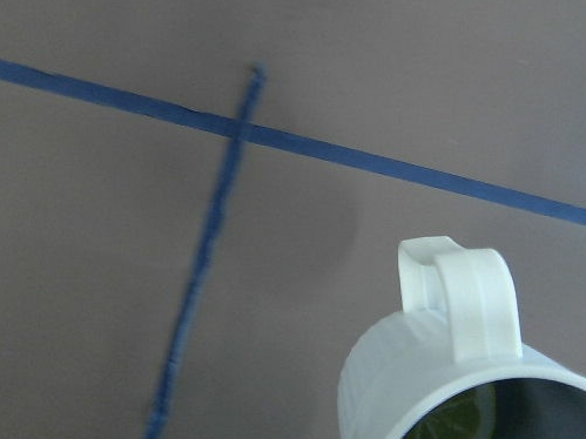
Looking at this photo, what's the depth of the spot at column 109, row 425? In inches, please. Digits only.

12

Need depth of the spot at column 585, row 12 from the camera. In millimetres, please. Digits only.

306

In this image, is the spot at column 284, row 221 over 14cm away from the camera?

yes

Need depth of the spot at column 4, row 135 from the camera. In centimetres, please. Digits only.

28

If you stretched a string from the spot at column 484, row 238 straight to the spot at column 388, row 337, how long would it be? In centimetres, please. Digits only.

14

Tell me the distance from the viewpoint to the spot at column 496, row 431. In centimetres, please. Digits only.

21

